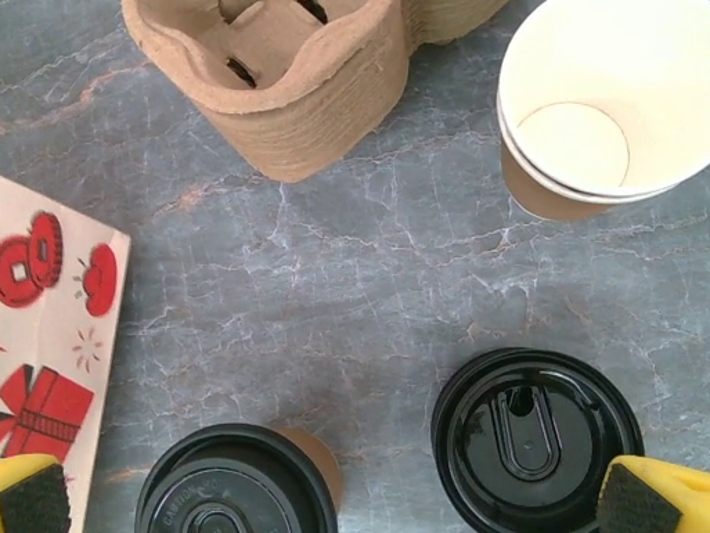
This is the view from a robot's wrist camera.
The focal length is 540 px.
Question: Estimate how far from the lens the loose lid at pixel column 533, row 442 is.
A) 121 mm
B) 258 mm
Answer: B

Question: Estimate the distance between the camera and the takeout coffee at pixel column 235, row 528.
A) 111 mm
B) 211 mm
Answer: B

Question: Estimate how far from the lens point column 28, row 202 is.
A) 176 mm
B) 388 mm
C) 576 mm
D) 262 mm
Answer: D

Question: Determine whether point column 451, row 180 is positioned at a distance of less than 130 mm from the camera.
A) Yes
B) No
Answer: B

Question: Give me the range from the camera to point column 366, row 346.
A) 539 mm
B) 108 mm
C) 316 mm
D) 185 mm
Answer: C

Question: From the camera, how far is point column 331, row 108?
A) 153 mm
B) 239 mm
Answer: B

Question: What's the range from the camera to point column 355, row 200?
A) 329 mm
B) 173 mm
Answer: A

